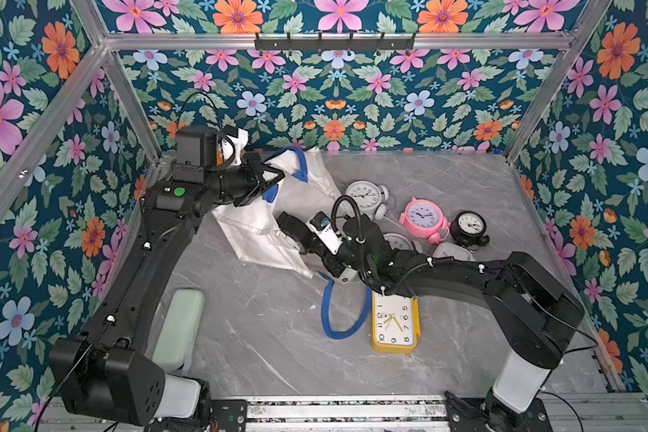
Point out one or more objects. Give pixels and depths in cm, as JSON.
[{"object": "black twin-bell alarm clock", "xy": [466, 229], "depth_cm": 100.7}, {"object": "pale green pad", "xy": [179, 331], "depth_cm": 84.7}]
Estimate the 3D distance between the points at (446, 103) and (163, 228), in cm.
92.2
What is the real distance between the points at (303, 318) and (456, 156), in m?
0.733
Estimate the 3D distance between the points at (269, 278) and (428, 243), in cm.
43.6
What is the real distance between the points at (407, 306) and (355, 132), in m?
0.572
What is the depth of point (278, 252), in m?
0.794
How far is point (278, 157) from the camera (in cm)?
74.9
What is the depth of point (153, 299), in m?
0.477
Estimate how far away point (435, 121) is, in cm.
117.9
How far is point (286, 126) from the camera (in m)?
1.189
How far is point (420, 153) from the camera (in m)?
1.259
